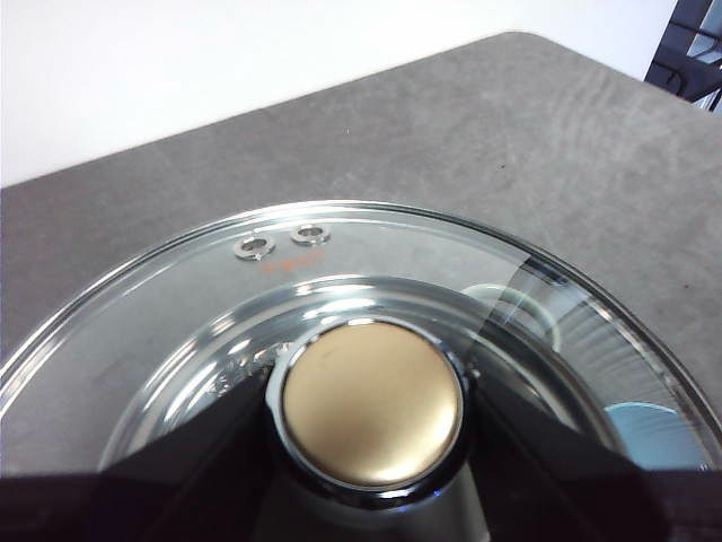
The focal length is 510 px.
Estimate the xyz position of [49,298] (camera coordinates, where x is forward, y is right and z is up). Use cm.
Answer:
(46.5, -28.9, -2.4)

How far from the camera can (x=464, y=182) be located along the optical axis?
23.91 inches

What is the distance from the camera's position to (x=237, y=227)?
19.9 centimetres

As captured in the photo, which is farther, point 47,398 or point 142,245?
point 142,245

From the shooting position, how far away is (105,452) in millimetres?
158

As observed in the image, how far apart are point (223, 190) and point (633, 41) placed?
45.85 inches

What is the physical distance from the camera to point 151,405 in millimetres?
165

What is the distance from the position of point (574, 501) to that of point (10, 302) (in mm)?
522

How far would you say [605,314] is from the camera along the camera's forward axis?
0.559ft

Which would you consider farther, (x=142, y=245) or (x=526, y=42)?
(x=526, y=42)

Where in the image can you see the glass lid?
(340, 260)

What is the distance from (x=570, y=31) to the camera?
104.9 cm

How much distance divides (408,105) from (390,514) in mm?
694

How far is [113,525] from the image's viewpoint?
0.063 metres

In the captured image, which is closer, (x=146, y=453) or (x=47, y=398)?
(x=146, y=453)

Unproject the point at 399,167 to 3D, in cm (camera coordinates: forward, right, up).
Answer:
(62.2, 3.7, 12.7)

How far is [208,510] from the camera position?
0.297 ft

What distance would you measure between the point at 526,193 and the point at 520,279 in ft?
1.442
